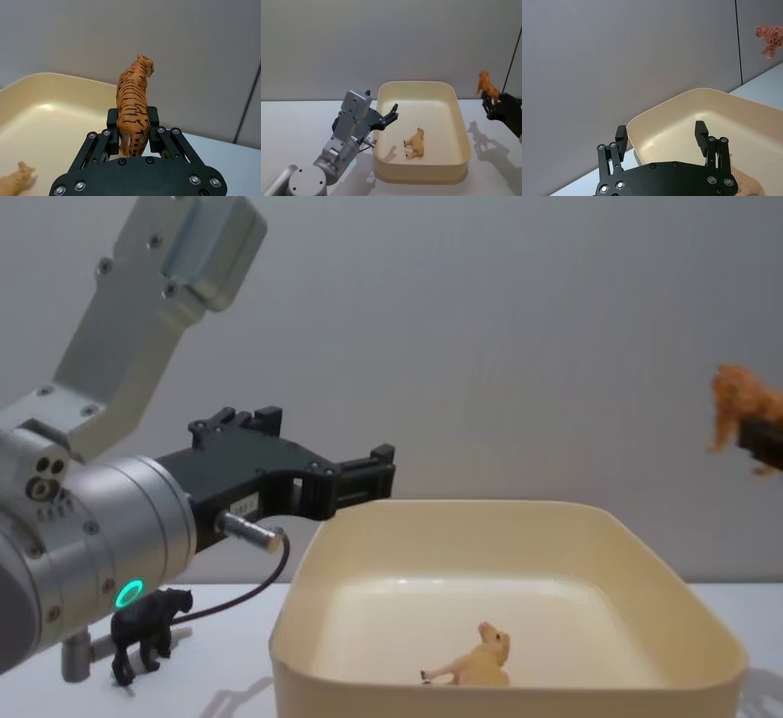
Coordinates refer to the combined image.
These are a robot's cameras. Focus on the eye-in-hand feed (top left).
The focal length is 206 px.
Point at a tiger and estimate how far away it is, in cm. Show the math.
Position in the image: (133, 96)
Edge pixels: (116, 104), (147, 106)
Apparent size = sqrt((147 - 116)^2 + (106 - 104)^2) = 31 px
True size ≈ 2.5 cm
Distance = focal length * true size / apparent size = 206 * 2.5 / 31 = 16.6 cm
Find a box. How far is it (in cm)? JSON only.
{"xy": [39, 96], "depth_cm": 45.9}
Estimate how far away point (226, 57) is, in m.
0.334
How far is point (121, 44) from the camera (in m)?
0.379
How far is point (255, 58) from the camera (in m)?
0.323
